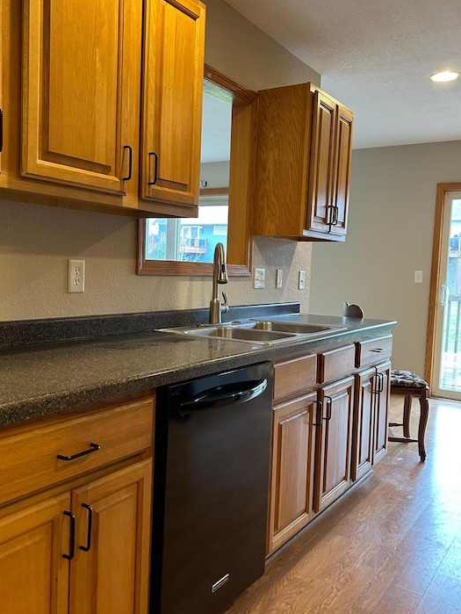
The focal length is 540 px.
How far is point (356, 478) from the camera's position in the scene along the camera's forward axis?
285cm

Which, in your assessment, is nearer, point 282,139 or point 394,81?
point 282,139

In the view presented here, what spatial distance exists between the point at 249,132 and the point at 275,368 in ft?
5.05

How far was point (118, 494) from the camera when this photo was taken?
4.30 ft

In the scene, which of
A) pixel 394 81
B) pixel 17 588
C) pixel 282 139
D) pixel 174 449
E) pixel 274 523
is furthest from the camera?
pixel 394 81

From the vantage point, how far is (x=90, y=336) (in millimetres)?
1976

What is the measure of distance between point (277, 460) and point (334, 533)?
706 mm

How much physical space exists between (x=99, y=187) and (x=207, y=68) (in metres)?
1.26

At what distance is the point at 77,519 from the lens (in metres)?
1.20

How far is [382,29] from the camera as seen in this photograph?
9.50ft

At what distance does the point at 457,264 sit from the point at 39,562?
503 cm

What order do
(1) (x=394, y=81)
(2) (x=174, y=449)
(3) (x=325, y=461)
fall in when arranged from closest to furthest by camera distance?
(2) (x=174, y=449), (3) (x=325, y=461), (1) (x=394, y=81)

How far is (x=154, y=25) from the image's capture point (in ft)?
5.74

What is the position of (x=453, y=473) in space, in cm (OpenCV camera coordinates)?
(135, 101, 333)

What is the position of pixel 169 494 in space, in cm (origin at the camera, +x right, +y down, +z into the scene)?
(-16, 51, 145)

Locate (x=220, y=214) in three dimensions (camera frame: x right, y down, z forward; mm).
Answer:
(-112, -1053, 6140)

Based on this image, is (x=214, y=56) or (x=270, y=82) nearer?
(x=214, y=56)

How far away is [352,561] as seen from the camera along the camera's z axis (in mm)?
2274

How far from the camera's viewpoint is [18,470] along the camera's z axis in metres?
1.05

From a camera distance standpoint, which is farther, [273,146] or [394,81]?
[394,81]

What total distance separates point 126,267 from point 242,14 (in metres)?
1.55

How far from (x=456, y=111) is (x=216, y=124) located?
1.94 meters

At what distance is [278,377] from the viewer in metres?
2.02
